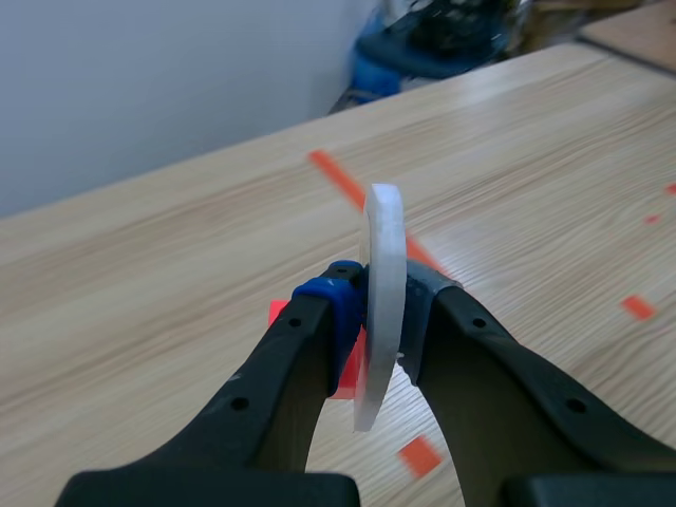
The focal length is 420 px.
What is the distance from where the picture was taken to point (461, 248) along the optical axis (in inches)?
14.41

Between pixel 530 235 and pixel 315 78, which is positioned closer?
pixel 530 235

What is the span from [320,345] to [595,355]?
11.16 inches

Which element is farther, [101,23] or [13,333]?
[101,23]

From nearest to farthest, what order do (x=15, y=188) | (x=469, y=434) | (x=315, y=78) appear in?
(x=469, y=434) < (x=15, y=188) < (x=315, y=78)

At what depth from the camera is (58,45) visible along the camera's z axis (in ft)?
2.56

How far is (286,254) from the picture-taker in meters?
0.36

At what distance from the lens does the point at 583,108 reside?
529 mm

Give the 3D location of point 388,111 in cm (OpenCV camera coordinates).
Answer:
(5.9, -19.1, 52.6)

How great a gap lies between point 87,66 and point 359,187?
2.476 feet

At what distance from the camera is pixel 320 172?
17.41 inches

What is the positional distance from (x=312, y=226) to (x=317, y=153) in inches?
4.65

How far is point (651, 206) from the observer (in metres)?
0.40

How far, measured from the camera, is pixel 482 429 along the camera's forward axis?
0.07 m

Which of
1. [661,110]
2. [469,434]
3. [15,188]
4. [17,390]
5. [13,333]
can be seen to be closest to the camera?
[469,434]

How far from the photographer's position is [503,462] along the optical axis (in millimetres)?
68

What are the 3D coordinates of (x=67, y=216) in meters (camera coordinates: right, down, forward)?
(-0.267, -0.044, 0.400)

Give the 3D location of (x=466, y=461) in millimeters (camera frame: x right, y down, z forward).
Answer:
(24, 39, 80)

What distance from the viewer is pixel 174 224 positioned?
15.37 inches

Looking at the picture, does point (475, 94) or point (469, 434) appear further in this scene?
point (475, 94)

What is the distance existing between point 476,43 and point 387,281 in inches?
63.53

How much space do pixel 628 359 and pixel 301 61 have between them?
1358mm

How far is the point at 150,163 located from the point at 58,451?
3.030ft
